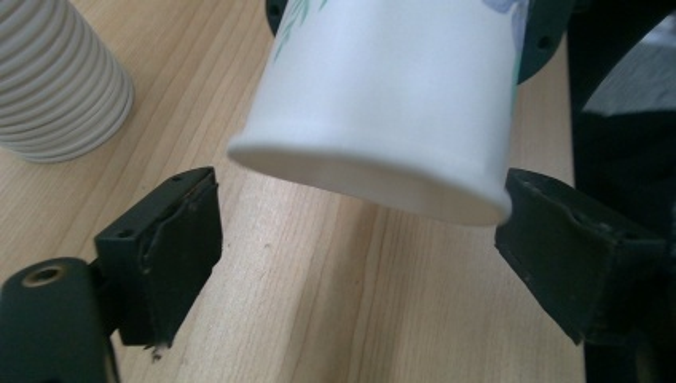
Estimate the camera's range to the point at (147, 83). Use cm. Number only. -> 20.1
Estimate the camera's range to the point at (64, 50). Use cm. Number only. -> 15.1
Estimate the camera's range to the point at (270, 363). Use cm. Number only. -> 13.6
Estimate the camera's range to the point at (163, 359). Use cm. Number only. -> 13.8
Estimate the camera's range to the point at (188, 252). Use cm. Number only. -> 8.1
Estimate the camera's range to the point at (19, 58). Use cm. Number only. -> 13.7
